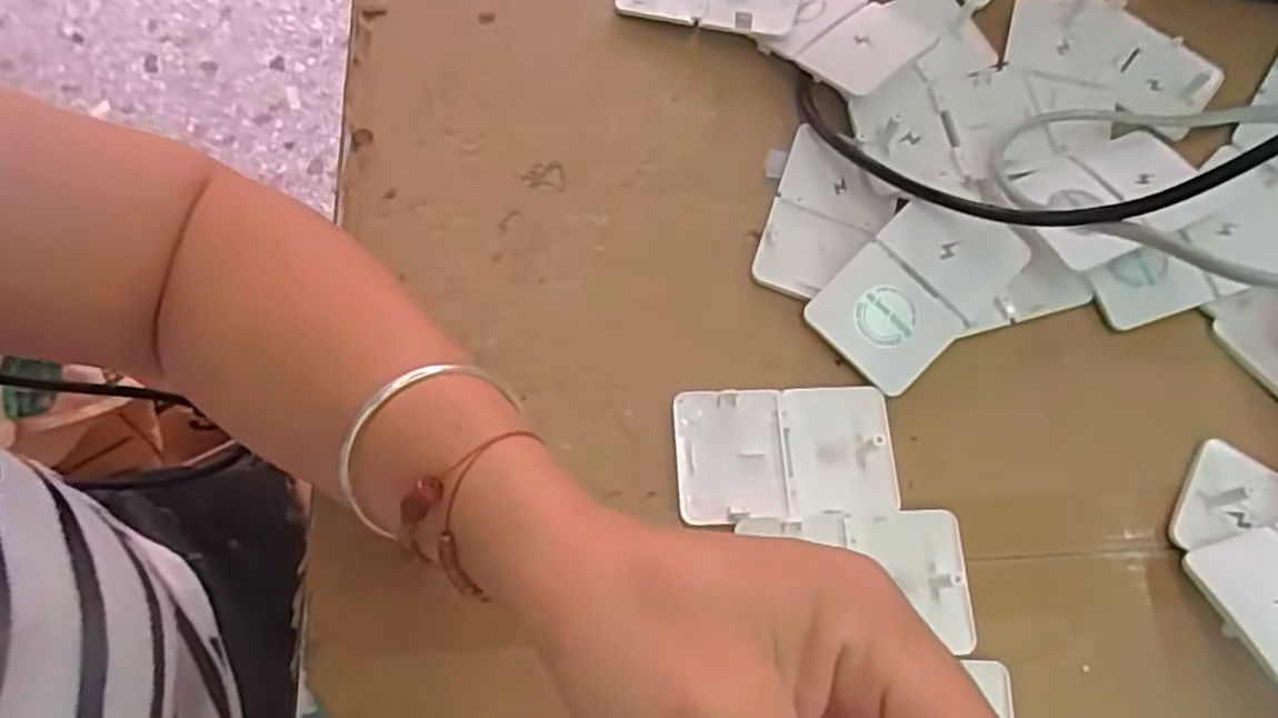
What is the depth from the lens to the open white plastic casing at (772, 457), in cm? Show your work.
Opposite edges: (676, 461), (892, 445)
Actual size parallel to the image plane ~ 8.5 cm
Size in the image = sqrt((892 - 676)**2 + (461 - 445)**2) = 217 px
Focal length ~ 790 px
Distance = focal length * actual size / size in the image = 790 * 8.5 / 217 = 30.9 cm
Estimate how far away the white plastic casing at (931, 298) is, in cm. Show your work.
Opposite edges: (860, 372), (1007, 225)
Actual size parallel to the image plane ~ 8.6 cm
Size in the image = sqrt((1007 - 860)**2 + (372 - 225)**2) = 208 px
Distance = focal length * actual size / size in the image = 790 * 8.6 / 208 = 32.7 cm
